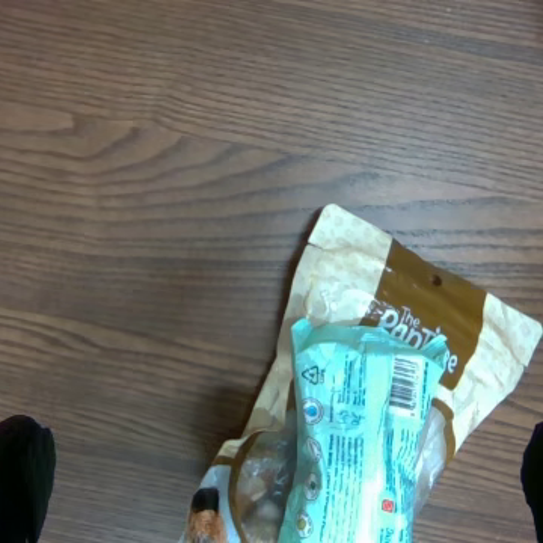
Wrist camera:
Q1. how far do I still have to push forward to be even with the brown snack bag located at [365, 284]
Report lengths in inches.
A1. 6.4 inches.

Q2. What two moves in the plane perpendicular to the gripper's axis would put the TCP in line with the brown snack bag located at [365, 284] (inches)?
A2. Right by 1.8 inches; down by 1.9 inches.

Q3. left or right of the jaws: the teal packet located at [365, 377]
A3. Right.

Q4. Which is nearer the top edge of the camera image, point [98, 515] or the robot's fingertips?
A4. The robot's fingertips.

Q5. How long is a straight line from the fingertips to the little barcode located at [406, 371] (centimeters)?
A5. 16.2 centimeters.

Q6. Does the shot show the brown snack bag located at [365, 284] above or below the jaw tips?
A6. Above.

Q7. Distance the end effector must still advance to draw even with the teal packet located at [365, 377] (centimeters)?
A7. 12.5 centimeters.

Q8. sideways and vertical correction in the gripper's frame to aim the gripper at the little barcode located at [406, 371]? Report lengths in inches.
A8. Right by 2.5 inches; down by 3.1 inches.

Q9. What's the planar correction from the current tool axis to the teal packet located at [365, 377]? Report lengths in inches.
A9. Right by 1.7 inches; down by 3.2 inches.

